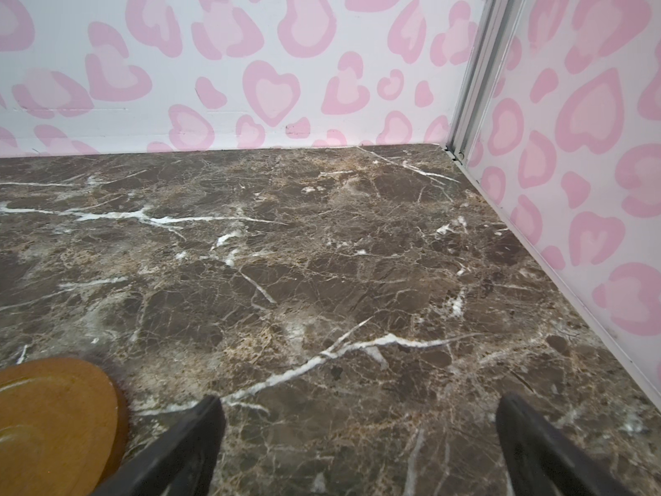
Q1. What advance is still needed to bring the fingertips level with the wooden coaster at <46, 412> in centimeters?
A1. ~4.0 cm

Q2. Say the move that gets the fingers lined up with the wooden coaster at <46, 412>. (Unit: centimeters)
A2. 17.0 cm left and 5.6 cm down

